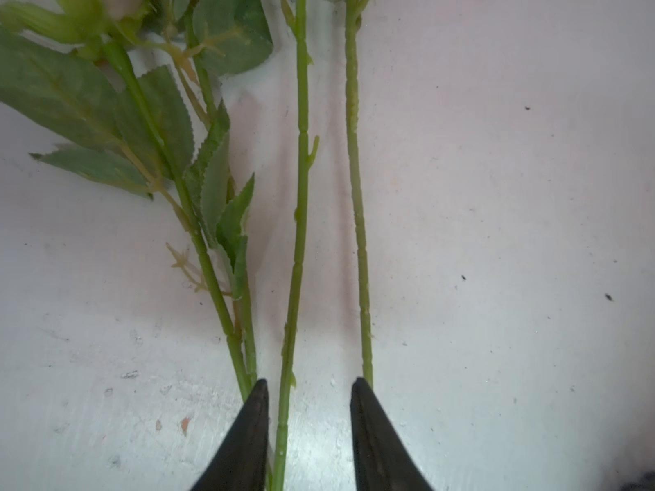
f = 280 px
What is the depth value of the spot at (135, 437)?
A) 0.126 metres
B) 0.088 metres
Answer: A
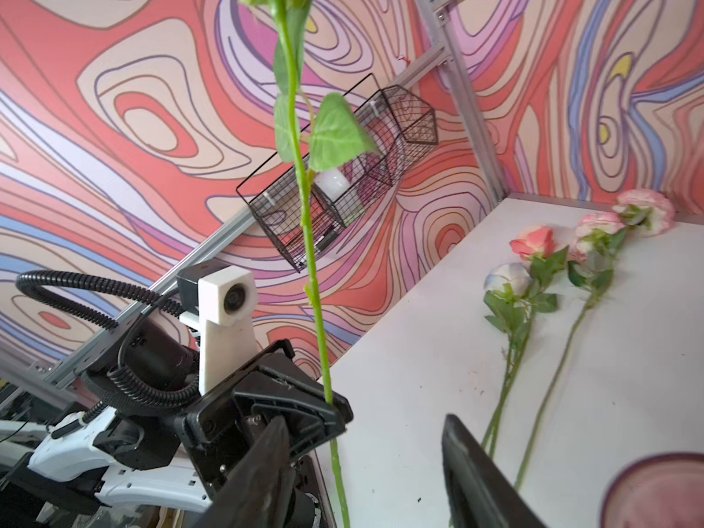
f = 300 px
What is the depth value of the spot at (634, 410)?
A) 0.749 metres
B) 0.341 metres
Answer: B
